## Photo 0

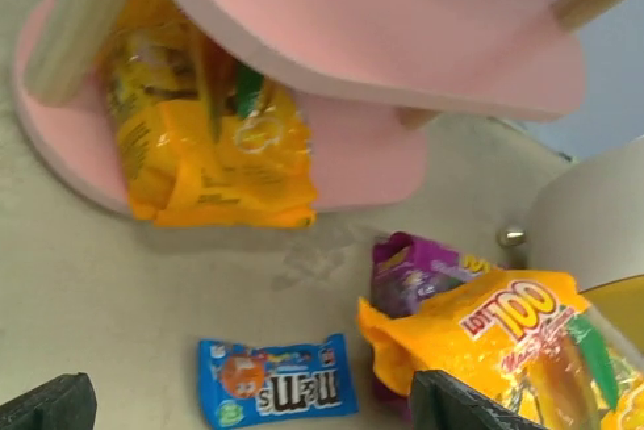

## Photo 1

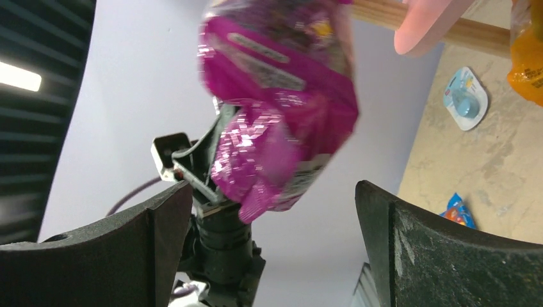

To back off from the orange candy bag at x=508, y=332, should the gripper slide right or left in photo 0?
left
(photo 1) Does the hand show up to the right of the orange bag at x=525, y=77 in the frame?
no
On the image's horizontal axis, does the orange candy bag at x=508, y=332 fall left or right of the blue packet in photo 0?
right
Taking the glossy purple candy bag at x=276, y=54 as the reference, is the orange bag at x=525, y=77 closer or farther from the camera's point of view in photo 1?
farther
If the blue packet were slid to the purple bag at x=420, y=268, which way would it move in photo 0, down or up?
up
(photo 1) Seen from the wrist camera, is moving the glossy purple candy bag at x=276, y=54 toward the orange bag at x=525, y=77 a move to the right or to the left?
right
